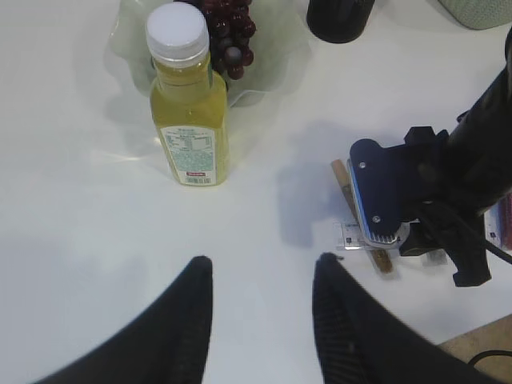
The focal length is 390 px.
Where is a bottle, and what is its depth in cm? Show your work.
Position in the image: (189, 98)
Opposite edges: (151, 96), (226, 92)
Size in the image = √((226 − 151)² + (96 − 92)²) = 75 px
Physical size ≈ 5.9 cm
Distance = focal length × physical size ÷ size in the image = 390 × 5.9 ÷ 75 = 30.7 cm
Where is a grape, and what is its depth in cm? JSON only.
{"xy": [234, 54], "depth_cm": 42.2}
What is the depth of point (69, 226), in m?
0.403
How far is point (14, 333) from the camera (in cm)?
36.0
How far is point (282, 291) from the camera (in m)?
0.386
